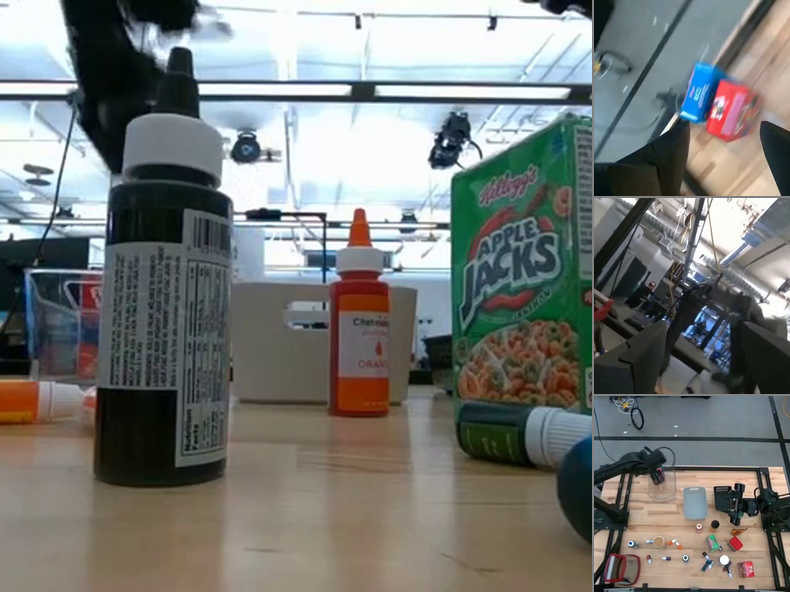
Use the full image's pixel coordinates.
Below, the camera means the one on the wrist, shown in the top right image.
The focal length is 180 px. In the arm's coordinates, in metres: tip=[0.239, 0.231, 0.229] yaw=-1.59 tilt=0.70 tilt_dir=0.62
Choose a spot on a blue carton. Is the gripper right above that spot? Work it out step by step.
Blue carton: at (699, 93)
Spot straight below the gripper: (774, 132)
Offset right in the picture: about -0.074 m
Offset up in the picture: about 0.052 m
Picture right, in the arm's axes = (cos(yaw), sin(yaw)) = (cos(-1.59), sin(-1.59)) = (-0.019, -1.000)
Picture up, in the arm's axes = (-sin(yaw), cos(yaw)) = (1.000, -0.019)
Move = offset right * picture right + offset up * picture up = -0.074 * (-0.019, -1.000) + 0.052 * (1.000, -0.019) = (0.053, 0.073) m
New position = tip + move = (0.239, 0.231) + (0.053, 0.073) = (0.292, 0.304) m
Distance to move = sqrt(0.053^2 + 0.073^2) = 0.090 m
Lined up (within 0.02 m)? 0.090 >= 0.02, so no
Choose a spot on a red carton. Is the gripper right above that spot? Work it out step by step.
Red carton: at (732, 113)
Spot straight below the gripper: (774, 132)
Offset right in the picture: about -0.033 m
Offset up in the picture: about 0.023 m
Picture right, in the arm's axes = (cos(yaw), sin(yaw)) = (cos(-1.59), sin(-1.59)) = (-0.019, -1.000)
Picture up, in the arm's axes = (-sin(yaw), cos(yaw)) = (1.000, -0.019)
Move = offset right * picture right + offset up * picture up = -0.033 * (-0.019, -1.000) + 0.023 * (1.000, -0.019) = (0.024, 0.033) m
New position = tip + move = (0.239, 0.231) + (0.024, 0.033) = (0.263, 0.264) m
Distance to move = sqrt(0.024^2 + 0.033^2) = 0.041 m
Lined up (within 0.02 m)? 0.041 >= 0.02, so no
